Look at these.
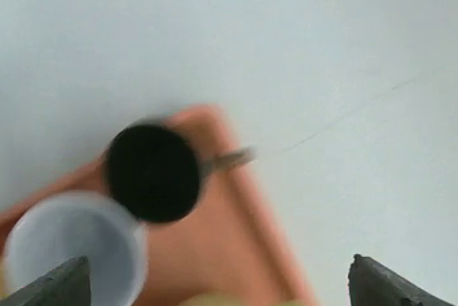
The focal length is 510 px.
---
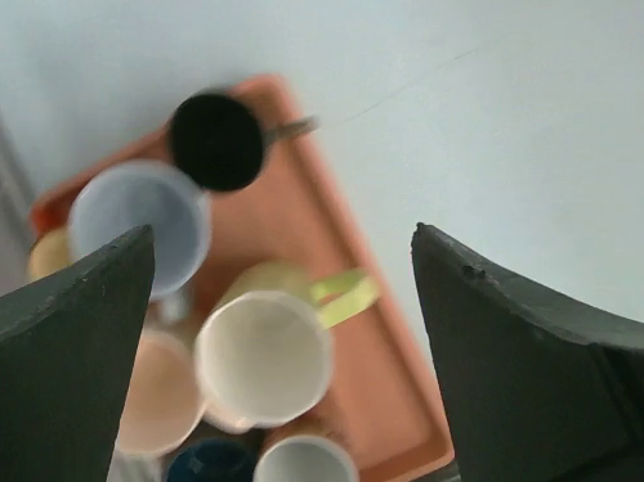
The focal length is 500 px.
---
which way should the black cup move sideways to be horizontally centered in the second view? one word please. right
